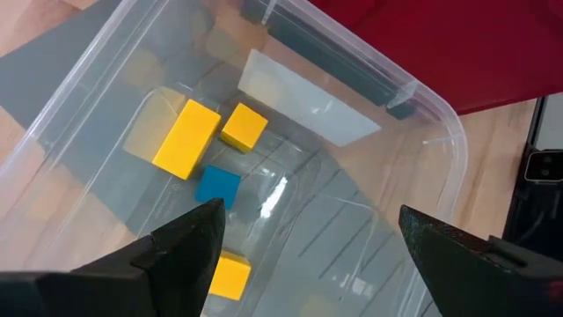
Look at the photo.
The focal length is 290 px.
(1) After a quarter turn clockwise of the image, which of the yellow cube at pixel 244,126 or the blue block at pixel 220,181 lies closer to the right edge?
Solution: the yellow cube
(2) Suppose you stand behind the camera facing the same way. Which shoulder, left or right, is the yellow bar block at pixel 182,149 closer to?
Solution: left
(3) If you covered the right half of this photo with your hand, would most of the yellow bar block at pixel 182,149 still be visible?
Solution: yes
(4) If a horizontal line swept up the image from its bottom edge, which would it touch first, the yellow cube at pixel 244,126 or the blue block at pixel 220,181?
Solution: the blue block
